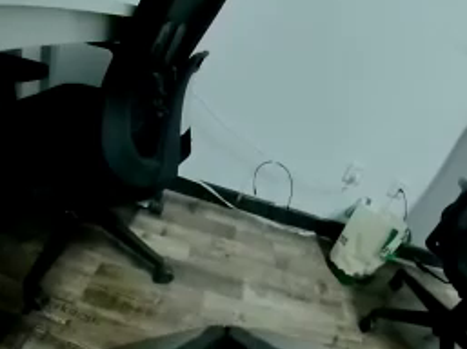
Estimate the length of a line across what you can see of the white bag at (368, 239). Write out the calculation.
Real size ≈ 22.9 cm
Opposite edges: (343, 225), (392, 254)
Size in the image = √((392 − 343)² + (254 − 225)²) = 57 px
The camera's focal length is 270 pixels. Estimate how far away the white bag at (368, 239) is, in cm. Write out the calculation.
Distance from the camera = focal length × real size / size in the image = 270 × 22.9 / 57 = 108.5 cm
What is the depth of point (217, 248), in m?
1.073
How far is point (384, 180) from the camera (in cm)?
117.2
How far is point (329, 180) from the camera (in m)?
1.206
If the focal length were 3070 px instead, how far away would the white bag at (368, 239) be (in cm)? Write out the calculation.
Distance from the camera = focal length × real size / size in the image = 3070 × 22.9 / 57 = 1233.4 cm
